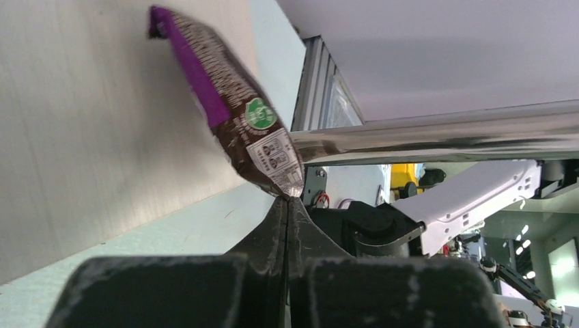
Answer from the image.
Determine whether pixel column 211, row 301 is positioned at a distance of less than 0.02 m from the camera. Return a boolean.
False
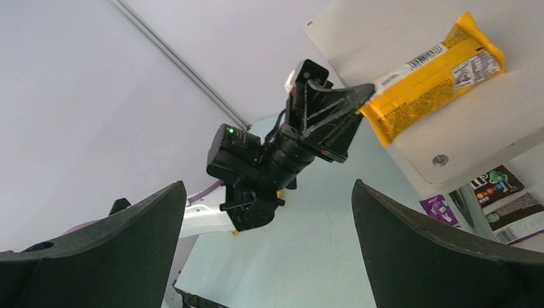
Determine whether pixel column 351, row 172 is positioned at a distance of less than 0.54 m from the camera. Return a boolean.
False
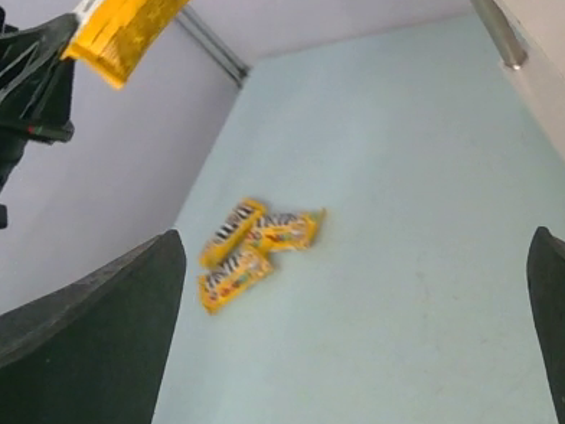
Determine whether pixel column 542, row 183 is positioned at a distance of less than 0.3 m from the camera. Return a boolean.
False
